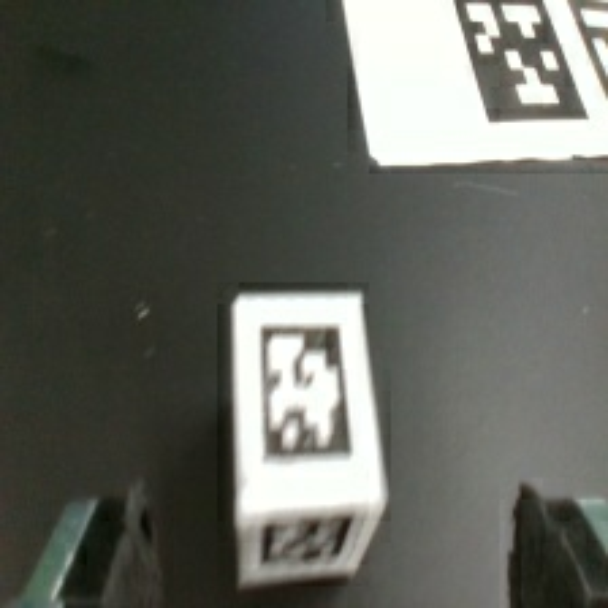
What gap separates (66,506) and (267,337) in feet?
0.193

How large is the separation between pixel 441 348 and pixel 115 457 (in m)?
0.099

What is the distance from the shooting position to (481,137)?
173 millimetres

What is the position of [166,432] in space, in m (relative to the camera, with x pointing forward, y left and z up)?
(0.118, 0.039, -0.021)

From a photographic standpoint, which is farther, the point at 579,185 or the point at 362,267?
the point at 579,185

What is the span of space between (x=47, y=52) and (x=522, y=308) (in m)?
0.177

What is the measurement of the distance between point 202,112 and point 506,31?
13.8cm

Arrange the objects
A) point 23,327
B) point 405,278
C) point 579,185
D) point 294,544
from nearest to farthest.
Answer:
1. point 294,544
2. point 23,327
3. point 405,278
4. point 579,185

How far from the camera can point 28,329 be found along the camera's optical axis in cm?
12.3

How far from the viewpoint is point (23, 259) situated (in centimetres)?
13.0

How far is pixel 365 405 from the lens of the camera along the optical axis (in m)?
0.096

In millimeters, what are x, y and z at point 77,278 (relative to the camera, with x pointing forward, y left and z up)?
(130, 70, 4)

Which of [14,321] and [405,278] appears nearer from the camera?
[14,321]

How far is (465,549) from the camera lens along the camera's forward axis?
0.119 metres

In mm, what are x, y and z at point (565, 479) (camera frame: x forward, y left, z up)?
(130, -78, -31)

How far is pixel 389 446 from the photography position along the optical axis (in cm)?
12.6

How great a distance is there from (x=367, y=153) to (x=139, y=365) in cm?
9.1

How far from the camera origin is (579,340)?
0.147 m

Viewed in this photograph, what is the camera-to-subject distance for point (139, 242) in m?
0.137

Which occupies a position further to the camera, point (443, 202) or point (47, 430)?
point (443, 202)

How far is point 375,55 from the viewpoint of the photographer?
0.179 m

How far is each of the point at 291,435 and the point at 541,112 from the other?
0.149 meters

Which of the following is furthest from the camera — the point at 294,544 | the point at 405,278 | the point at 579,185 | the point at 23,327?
the point at 579,185
